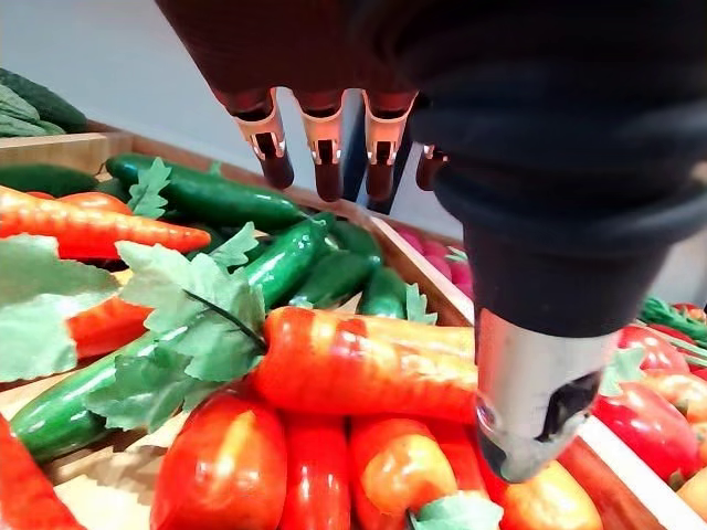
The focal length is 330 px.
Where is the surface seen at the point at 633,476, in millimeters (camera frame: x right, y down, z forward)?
(110, 82, 135)

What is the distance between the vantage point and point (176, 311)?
4.90 inches

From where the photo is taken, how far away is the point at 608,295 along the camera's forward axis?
6.1 cm

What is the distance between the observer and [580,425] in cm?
7.8

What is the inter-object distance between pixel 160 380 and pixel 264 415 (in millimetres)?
44

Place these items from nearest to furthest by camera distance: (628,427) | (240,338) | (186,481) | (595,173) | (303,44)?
1. (595,173)
2. (303,44)
3. (186,481)
4. (240,338)
5. (628,427)

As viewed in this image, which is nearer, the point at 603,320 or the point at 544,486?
the point at 603,320

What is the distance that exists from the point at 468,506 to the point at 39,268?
19.4 centimetres

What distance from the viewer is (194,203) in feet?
0.88

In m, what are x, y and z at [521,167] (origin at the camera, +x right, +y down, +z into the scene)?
(0.025, -0.017, 0.052)

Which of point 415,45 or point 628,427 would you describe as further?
point 628,427

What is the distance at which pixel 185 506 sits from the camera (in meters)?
0.10

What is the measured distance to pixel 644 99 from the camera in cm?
4.4

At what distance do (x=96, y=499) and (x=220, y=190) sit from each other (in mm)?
214

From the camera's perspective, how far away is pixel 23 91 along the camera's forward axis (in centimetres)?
35.6

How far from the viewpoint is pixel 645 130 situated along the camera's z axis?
0.04 meters

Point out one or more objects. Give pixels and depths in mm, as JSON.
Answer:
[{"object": "fat leafy carrot", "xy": [371, 361], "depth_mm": 130}]

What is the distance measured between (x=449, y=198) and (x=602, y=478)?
14.6 centimetres
